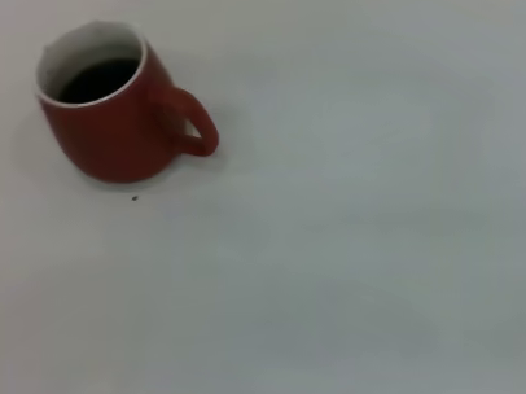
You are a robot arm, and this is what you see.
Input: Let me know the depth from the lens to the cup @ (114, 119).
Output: 21.1 in
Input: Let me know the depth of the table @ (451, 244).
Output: 21.5 in
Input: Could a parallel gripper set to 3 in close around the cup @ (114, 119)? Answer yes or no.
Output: no
